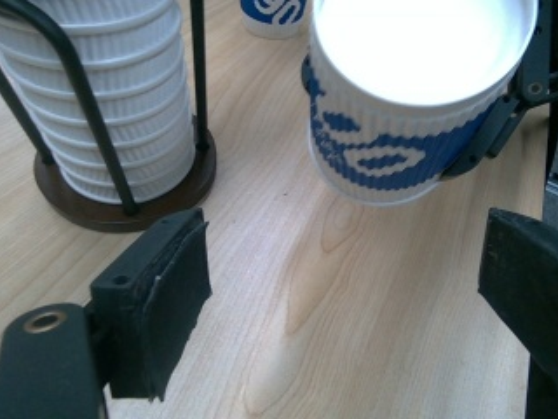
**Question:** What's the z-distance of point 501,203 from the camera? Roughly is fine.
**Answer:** About 0.27 m

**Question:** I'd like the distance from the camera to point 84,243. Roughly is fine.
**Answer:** About 0.22 m

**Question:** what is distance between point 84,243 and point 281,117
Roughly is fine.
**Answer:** About 0.17 m

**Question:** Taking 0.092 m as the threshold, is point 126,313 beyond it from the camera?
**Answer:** Nope

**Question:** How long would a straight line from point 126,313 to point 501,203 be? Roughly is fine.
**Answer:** About 0.28 m

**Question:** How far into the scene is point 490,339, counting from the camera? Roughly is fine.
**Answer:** About 0.21 m

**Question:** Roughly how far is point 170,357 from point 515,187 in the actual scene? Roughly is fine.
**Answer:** About 0.30 m

